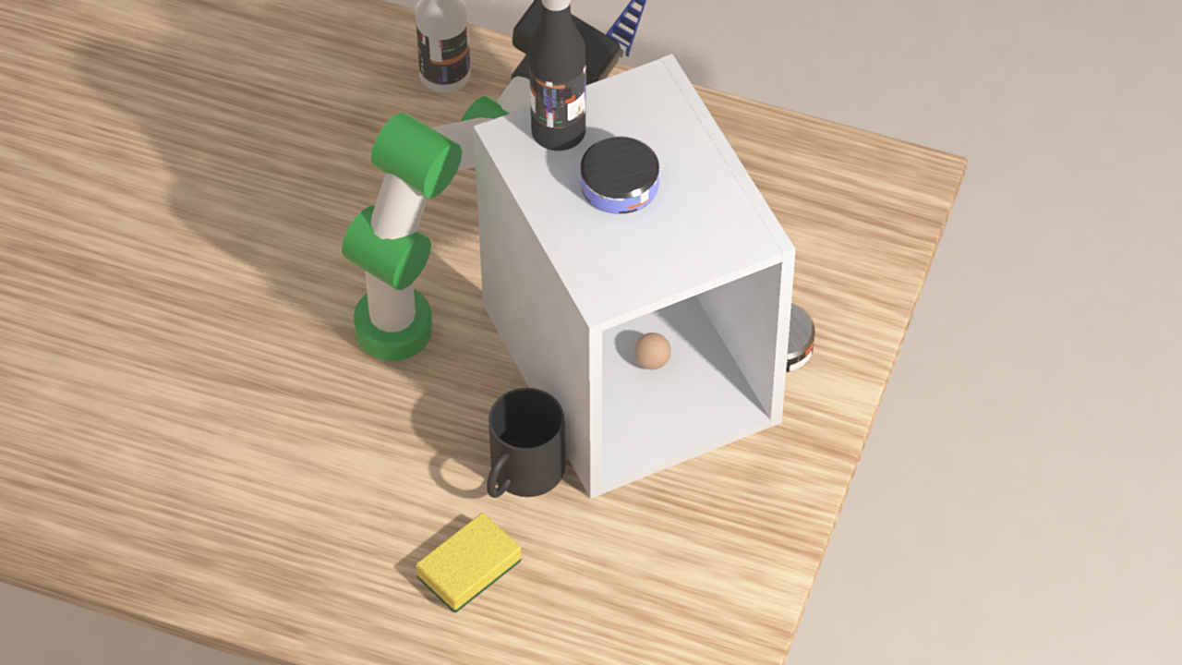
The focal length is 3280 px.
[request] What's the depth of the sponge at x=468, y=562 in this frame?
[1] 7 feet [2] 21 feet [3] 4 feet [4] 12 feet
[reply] [4]
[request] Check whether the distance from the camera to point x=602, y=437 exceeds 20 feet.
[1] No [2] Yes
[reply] [1]
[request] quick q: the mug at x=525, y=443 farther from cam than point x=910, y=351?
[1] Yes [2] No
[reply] [2]
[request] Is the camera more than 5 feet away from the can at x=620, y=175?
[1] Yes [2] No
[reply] [1]
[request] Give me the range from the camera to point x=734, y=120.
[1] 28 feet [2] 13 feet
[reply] [2]
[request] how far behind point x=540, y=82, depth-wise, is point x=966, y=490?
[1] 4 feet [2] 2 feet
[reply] [1]
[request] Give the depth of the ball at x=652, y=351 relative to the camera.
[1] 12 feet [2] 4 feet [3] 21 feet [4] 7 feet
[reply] [1]
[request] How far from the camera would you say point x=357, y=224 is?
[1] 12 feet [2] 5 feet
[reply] [1]
